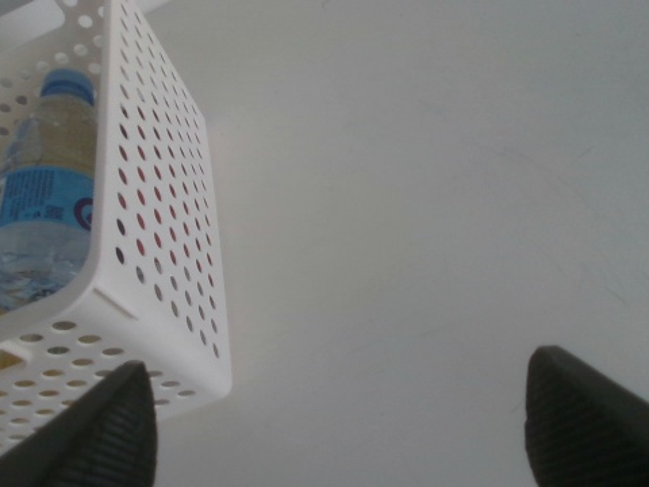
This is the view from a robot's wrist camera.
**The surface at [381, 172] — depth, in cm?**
38.2 cm.

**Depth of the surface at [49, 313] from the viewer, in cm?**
22.1 cm.

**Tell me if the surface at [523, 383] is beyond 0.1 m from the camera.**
Yes.

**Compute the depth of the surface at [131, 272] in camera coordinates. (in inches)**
9.9 in.

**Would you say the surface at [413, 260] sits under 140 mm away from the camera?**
No.

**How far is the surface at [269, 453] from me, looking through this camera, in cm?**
30.2 cm.

